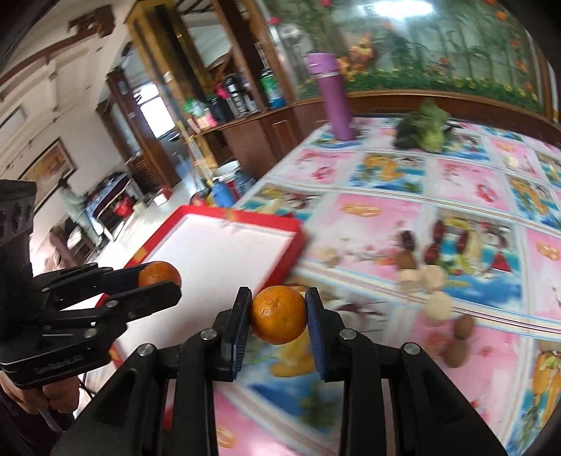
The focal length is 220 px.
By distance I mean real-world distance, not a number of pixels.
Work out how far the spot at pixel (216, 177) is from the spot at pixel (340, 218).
The real-world distance between the spot at pixel (216, 177) and the spot at pixel (340, 218) is approximately 70.8 in.
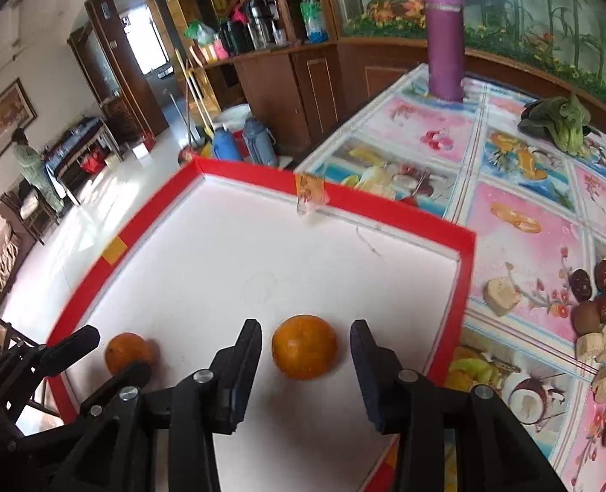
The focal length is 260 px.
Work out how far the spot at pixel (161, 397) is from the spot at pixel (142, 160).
The real-world distance between the spot at pixel (161, 397) and the spot at pixel (142, 160) is approximately 125.4 in.
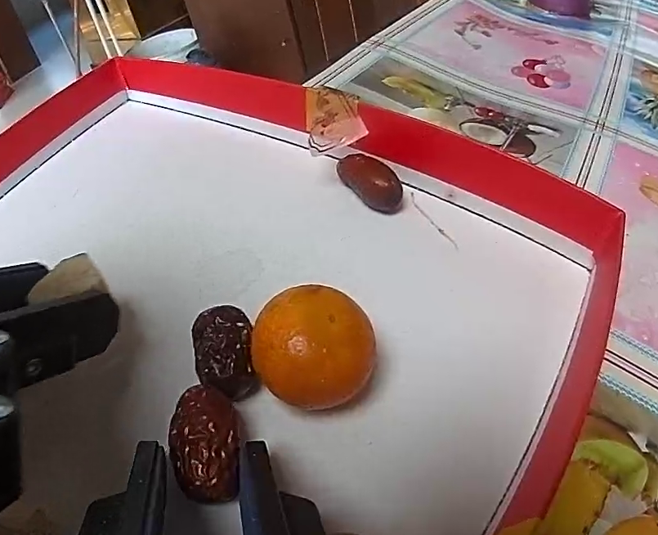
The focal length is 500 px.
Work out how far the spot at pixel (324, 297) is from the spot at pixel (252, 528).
The real-world distance between the spot at pixel (324, 297) and the spot at pixel (252, 528) is approximately 2.4 in.
